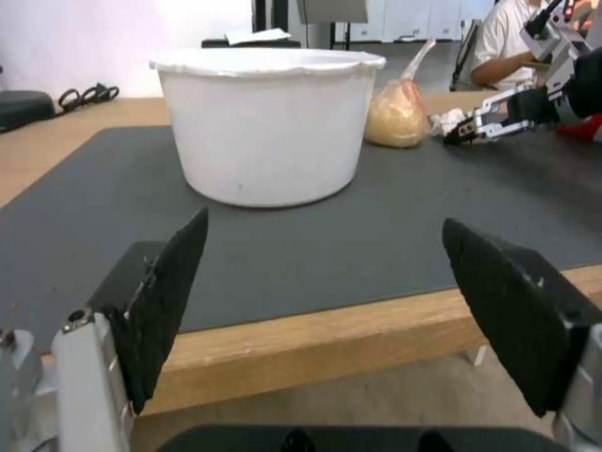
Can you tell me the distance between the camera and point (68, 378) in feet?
0.212

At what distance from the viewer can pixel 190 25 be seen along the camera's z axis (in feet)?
2.287

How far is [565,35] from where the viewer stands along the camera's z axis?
374mm

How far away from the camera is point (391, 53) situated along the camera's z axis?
2.958 m

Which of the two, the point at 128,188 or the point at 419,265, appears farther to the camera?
the point at 128,188

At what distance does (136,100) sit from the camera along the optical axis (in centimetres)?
68.2

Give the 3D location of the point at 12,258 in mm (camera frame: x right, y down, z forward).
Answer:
(-209, 17, 218)

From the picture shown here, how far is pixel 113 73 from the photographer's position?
0.692 metres

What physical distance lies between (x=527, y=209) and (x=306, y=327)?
0.260m

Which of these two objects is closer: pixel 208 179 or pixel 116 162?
pixel 208 179

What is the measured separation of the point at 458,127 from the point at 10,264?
1.646 feet

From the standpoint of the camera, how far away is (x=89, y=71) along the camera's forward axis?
0.681 metres

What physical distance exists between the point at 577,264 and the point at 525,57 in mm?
1843

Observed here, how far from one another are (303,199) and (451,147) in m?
0.275

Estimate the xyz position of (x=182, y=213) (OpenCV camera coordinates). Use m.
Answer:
(-0.106, -0.009, 0.274)

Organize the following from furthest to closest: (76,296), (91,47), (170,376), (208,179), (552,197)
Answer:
(91,47) > (552,197) > (208,179) > (76,296) > (170,376)

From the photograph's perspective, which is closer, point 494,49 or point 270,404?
point 270,404

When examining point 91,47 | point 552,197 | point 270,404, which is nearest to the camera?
point 552,197

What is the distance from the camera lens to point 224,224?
0.862 feet

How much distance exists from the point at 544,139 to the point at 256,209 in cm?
49.6

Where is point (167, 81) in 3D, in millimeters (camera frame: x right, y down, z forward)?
(-111, -90, 251)

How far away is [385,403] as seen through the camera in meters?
1.052

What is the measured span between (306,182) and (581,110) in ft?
1.113
